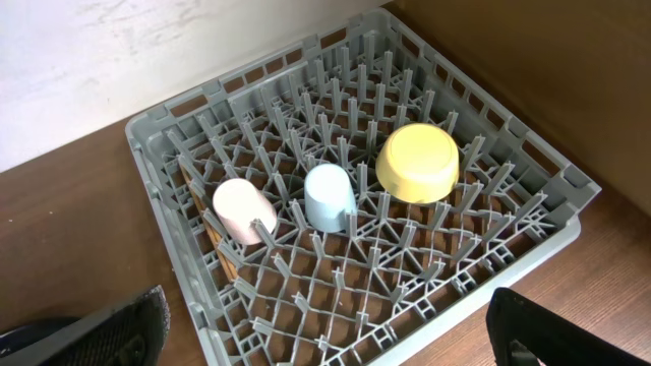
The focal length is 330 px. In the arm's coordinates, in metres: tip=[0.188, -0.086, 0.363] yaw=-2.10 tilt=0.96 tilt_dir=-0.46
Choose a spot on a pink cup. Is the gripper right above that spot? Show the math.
Pink cup: at (240, 203)
Spot straight below the gripper: (348, 357)
Gap right in the image ≈ -0.129 m
Gap up in the image ≈ 0.168 m
Image right, in the arm's axes = (cos(yaw), sin(yaw)) = (cos(-2.10), sin(-2.10)) = (-0.505, -0.863)
Image up, in the arm's axes = (-sin(yaw), cos(yaw)) = (0.863, -0.505)
Move = gap right × image right + gap up × image up = -0.129 × (-0.505, -0.863) + 0.168 × (0.863, -0.505) = (0.210, 0.026) m
Target = tip + move = (0.188, -0.086) + (0.210, 0.026) = (0.398, -0.060) m
Length of the move = √(0.210² + 0.026²) = 0.212 m
Lined up (within 0.02 m)? 0.212 ≥ 0.02, so no
